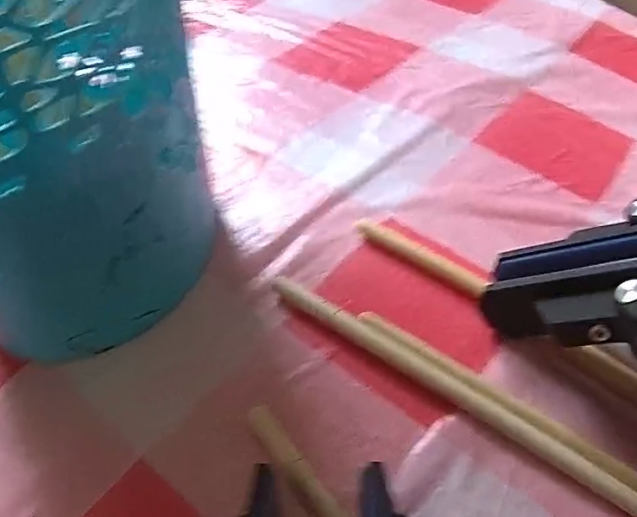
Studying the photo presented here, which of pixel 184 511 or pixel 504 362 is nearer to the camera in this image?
pixel 184 511

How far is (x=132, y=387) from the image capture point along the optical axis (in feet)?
0.48

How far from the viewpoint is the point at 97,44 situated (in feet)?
0.32

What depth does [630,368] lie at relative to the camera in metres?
0.14

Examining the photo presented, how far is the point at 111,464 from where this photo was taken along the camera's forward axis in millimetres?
132

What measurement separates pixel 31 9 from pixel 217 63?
190 mm

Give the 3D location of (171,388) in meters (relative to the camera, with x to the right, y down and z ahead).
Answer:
(-0.043, 0.037, 0.146)

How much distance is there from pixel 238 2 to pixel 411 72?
139 mm

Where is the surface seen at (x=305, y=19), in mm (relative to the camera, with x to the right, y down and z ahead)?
(-7, -138, 283)

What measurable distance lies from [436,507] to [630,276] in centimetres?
7.4

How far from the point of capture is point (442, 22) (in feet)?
0.90

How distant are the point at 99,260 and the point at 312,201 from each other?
8.3 cm

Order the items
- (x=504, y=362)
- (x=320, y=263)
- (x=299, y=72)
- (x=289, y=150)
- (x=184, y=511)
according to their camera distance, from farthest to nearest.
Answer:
(x=299, y=72)
(x=289, y=150)
(x=320, y=263)
(x=504, y=362)
(x=184, y=511)

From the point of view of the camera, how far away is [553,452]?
0.397 feet

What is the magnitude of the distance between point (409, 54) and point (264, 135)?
3.57 inches

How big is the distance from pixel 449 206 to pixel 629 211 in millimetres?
68

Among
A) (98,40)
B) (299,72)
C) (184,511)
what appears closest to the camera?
(98,40)

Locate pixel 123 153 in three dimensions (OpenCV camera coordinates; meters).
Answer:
(-0.045, -0.026, 0.119)

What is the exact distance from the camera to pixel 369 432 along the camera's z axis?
13.3 cm

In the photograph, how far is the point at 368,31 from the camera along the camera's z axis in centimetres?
26.9

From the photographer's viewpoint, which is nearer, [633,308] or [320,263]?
[633,308]

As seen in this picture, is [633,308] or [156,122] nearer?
[633,308]

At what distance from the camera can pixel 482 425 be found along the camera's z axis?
0.430ft
